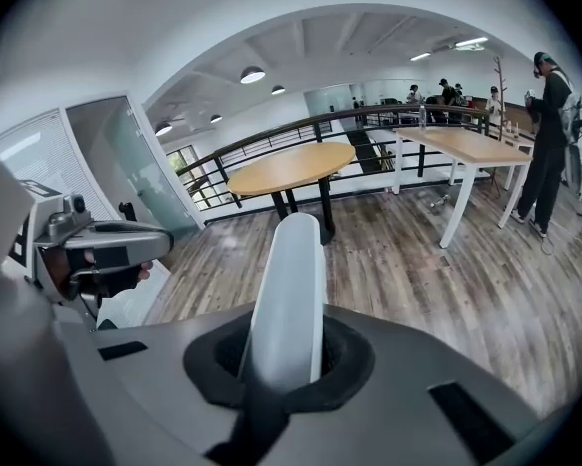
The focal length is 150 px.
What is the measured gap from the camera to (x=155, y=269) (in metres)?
1.42

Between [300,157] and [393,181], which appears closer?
[300,157]

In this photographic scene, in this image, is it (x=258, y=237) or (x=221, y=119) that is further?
(x=221, y=119)

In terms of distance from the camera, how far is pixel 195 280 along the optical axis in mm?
1427

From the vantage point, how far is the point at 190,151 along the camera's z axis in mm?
5847

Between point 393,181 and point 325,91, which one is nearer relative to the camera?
point 393,181

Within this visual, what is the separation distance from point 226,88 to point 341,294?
8011 millimetres

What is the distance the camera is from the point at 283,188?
2.396 feet

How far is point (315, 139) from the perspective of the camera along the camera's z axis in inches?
60.02

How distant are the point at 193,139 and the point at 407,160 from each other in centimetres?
771.1

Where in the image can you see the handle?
(291, 288)

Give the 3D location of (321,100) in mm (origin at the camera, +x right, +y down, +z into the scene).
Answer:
(1496, -6153, 5548)

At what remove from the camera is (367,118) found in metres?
5.37

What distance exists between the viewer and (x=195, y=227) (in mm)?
2224

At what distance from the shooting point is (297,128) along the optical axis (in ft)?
4.74

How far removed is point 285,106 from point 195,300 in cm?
738.5

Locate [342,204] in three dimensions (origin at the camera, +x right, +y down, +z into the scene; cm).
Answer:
(61.4, -33.5, 173.0)

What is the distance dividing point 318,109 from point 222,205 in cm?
675.4
